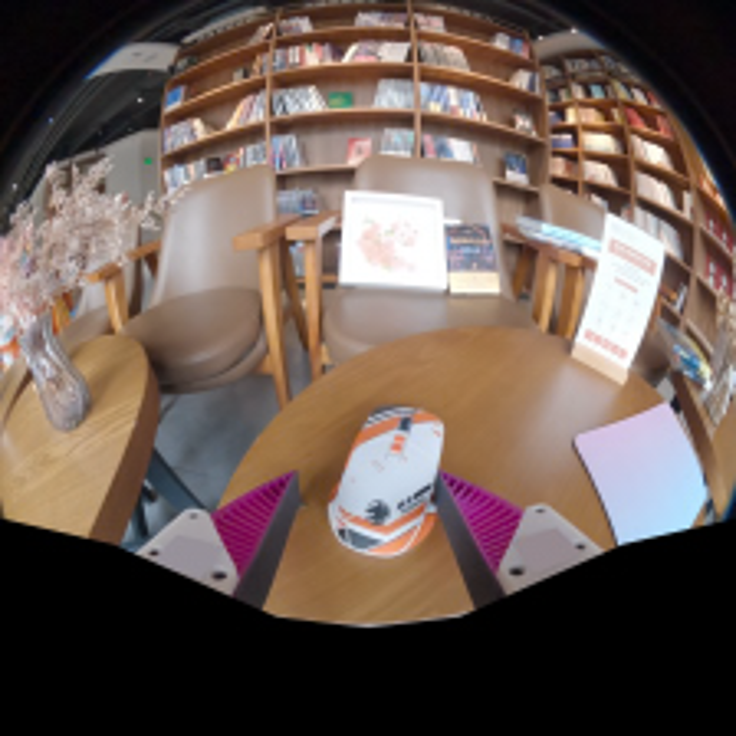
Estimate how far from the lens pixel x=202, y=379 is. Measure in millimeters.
528
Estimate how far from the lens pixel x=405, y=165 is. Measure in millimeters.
724
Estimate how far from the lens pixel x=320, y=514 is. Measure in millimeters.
179
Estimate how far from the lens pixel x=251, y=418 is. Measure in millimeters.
944
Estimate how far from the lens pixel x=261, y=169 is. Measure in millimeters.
710
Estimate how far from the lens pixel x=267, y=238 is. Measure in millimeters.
500
